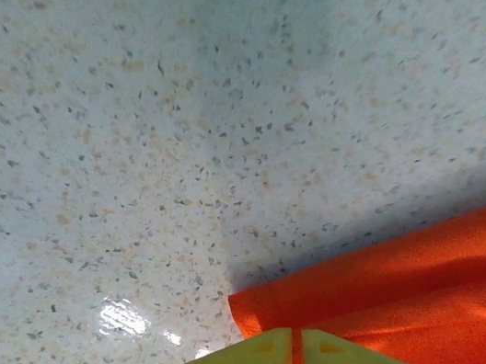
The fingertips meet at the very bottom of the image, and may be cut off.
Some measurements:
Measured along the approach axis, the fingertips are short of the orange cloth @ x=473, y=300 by 0.04m.
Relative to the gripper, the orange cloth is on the right.
